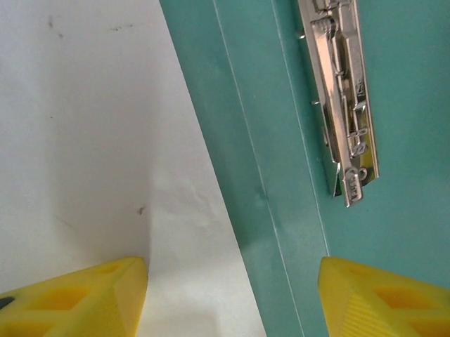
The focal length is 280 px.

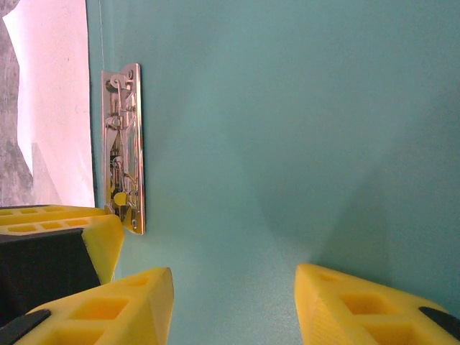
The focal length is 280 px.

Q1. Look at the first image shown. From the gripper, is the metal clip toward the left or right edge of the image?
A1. right

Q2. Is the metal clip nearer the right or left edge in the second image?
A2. left

